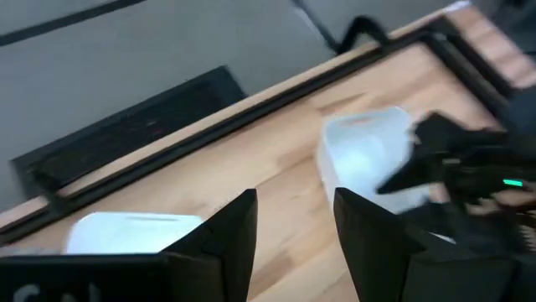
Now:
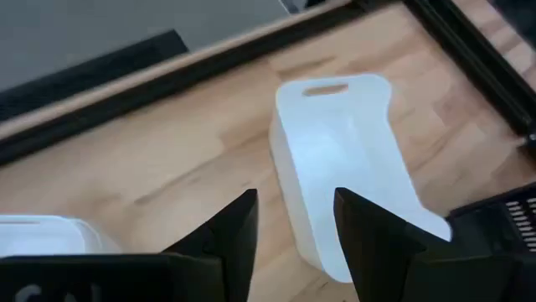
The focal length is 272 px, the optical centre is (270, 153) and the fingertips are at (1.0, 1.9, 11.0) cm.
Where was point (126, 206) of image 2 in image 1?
[209, 211]
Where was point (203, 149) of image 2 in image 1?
[263, 170]
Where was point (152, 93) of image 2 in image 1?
[225, 130]
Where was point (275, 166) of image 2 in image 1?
[318, 182]
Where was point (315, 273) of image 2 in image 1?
[346, 269]
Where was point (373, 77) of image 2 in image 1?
[395, 109]
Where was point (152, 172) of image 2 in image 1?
[227, 187]
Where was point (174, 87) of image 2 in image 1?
[241, 125]
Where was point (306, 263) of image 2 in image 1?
[342, 260]
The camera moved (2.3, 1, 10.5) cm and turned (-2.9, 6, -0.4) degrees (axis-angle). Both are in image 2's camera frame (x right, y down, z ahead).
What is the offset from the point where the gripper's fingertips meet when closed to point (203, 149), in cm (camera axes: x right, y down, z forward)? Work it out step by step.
Match in image 1: (263, 170)
Lens distortion: small
Without the rotation = (263, 170) rotated by (2.9, -6, 0.4) degrees = (234, 156)
Parallax in x = 234 - 203 = 31 px
Pixels from centre = 234 - 270 = -36 px
Depth = (focal length * move right - pixels from centre * move ahead) / parallax = (272 * 2.3 - (-36) * 10.5) / 31 = (625.6 - (-378)) / 31 = 1003.6 / 31 = 32.4 cm
Right of the camera = (x - centre x) * depth / focal length = (203 - 270) * 32.4 / 272 = -8.0 cm
Down from the camera = (y - centre y) * depth / focal length = (149 - 153) * 32.4 / 272 = -0.5 cm
From the fingertips = (right, down, depth) - fingertips = (-8.0, -0.5, 32.4) - (1.0, 1.9, 11.0) = (-9.0, -2.4, 21.4) cm
Is that point where the fingertips would close? no
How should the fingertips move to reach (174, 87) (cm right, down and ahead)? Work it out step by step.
Match in image 1: (241, 125)
Lens distortion: small
Without the rotation = (241, 125) rotated by (2.9, -6, 0.4) degrees = (212, 110)
Parallax in x = 212 - 174 = 38 px
Pixels from centre = 212 - 270 = -58 px
Depth = (focal length * move right - pixels from centre * move ahead) / parallax = (272 * 2.3 - (-58) * 10.5) / 38 = (625.6 - (-609)) / 38 = 1234.6 / 38 = 32.5 cm
Right of the camera = (x - centre x) * depth / focal length = (174 - 270) * 32.5 / 272 = -11.5 cm
Down from the camera = (y - centre y) * depth / focal length = (87 - 153) * 32.5 / 272 = -7.9 cm
From the fingertips = (right, down, depth) - fingertips = (-11.5, -7.9, 32.5) - (1.0, 1.9, 11.0) = (-12.5, -9.8, 21.5) cm
Is that point where the fingertips would close? no
